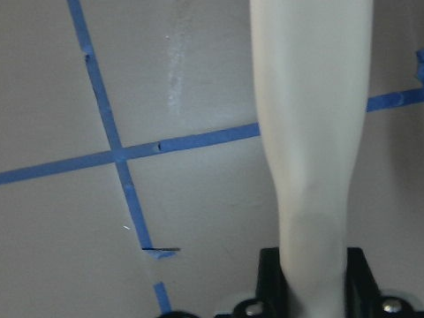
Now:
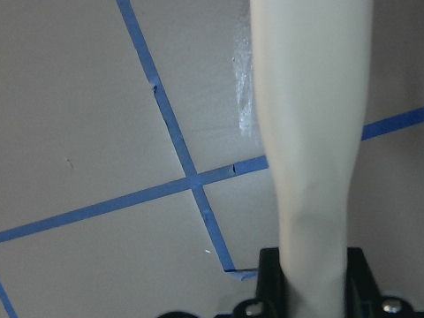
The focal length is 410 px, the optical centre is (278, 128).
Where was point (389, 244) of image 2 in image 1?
hidden
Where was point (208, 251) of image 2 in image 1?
[126, 227]
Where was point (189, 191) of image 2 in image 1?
[112, 164]
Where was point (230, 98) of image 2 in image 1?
[161, 75]
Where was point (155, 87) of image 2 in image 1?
[87, 56]
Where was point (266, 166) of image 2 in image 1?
[191, 146]
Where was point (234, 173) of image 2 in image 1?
[159, 150]
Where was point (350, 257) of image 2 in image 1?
on the gripper
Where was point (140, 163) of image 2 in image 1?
[64, 132]
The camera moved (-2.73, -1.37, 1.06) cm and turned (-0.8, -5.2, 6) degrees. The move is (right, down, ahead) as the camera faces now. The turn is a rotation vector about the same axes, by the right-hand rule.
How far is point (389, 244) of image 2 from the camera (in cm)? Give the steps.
Match in image 1: hidden, so can't triangulate
Depth: about 30.2 cm
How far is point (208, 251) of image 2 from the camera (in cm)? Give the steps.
Match in image 1: (126, 227)
Lens distortion: small
With the camera's turn undone = (126, 227) rotated by (0.8, 5.2, -6) degrees = (178, 231)
Disparity in x = 178 - 208 = -30 px
Pixels from centre = 178 - 278 = -100 px
Depth = (focal length * move right - pixels from centre * move ahead) / disparity = (410 * (-2.73) - (-100) * 1.06) / (-30) = (-1119.3 - (-106)) / (-30) = -1013.3 / (-30) = 33.8 cm
